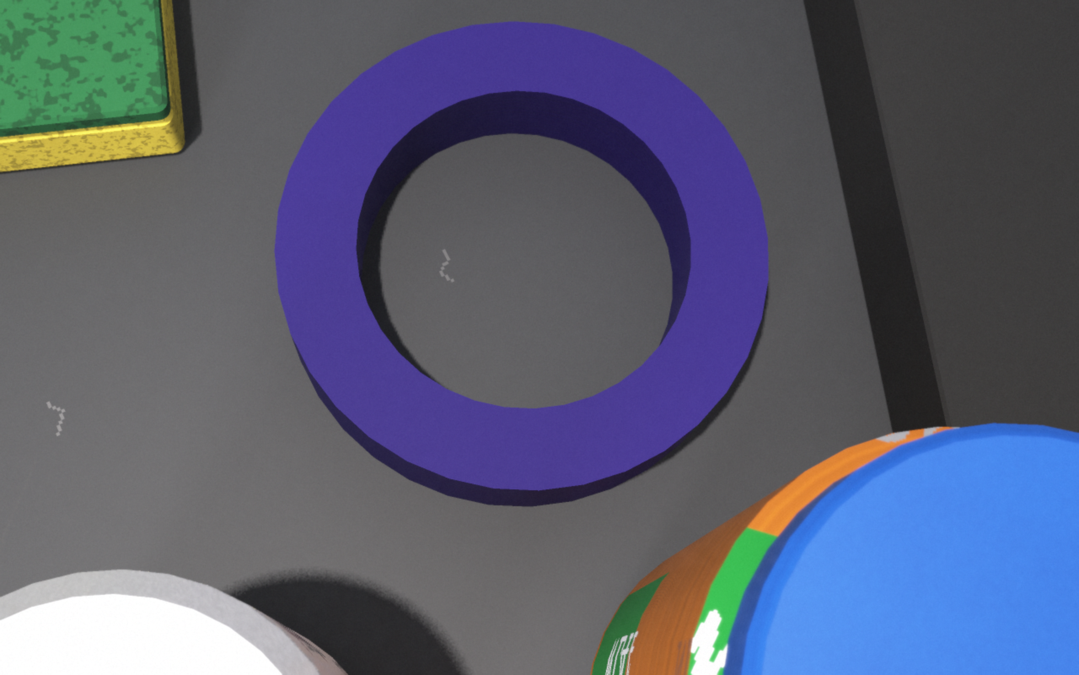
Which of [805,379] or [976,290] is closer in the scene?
[976,290]

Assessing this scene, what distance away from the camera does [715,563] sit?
0.629ft

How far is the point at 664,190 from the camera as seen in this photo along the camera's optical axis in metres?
0.32

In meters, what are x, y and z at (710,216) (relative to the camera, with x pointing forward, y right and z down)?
(0.306, 0.039, -0.028)

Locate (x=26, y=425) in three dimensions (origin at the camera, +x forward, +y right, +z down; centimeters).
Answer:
(30.5, -11.8, 2.0)

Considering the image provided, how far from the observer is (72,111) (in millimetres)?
299

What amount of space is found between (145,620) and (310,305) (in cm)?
11.4

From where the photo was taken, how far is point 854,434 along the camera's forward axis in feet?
1.05

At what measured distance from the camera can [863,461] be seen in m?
0.19

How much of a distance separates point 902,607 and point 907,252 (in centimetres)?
15.0

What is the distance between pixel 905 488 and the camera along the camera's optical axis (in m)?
0.17

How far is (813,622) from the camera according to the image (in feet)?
0.54

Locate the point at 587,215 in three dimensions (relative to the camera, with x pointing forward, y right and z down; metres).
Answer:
(0.330, 0.012, -0.030)

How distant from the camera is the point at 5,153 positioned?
31.0 centimetres

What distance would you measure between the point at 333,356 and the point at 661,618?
10.6 cm

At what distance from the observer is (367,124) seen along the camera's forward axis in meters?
0.31

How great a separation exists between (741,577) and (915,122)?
0.529ft

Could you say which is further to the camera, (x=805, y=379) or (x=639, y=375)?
(x=805, y=379)

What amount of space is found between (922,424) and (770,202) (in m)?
0.07

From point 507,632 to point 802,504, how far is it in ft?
0.43
